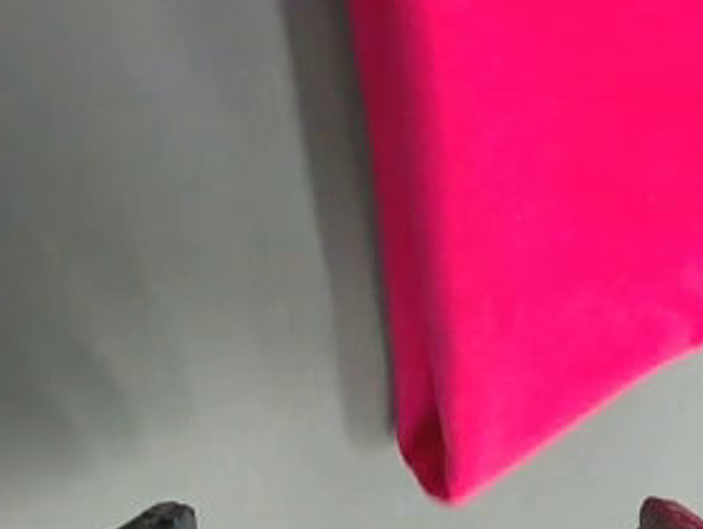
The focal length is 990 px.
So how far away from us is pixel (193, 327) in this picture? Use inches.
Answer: approx. 6.0 in
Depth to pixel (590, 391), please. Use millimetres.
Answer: approx. 180 mm
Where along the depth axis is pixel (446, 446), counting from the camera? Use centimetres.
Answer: approx. 16.9 cm
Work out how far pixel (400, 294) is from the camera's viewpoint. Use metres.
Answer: approx. 0.164 m
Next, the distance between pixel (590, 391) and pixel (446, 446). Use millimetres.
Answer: approx. 31 mm
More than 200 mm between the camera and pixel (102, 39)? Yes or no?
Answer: no
